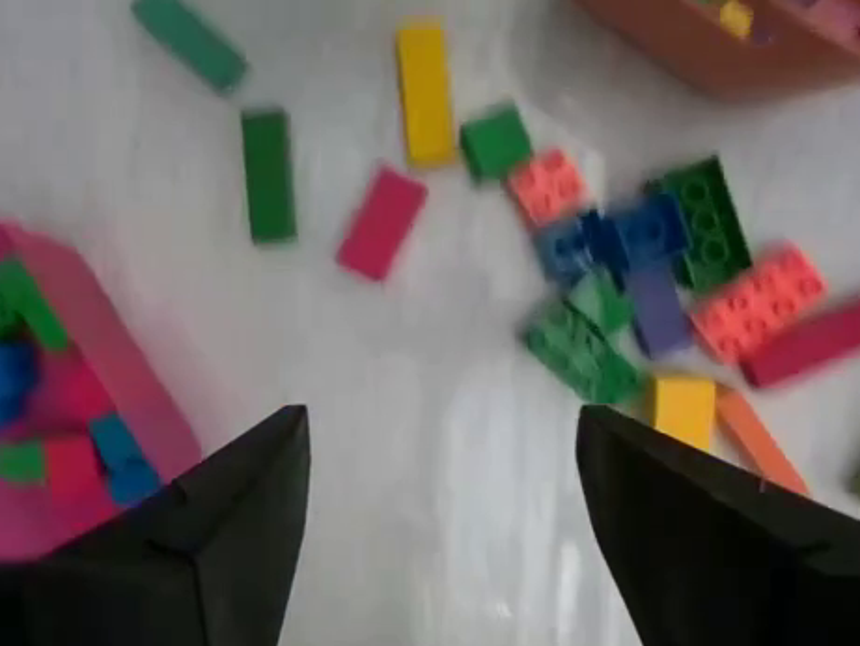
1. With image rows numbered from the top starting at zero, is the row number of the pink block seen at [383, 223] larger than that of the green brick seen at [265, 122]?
yes
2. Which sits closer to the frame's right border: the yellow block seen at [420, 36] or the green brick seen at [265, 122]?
the yellow block
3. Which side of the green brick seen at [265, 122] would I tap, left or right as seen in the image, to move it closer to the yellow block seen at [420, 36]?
left
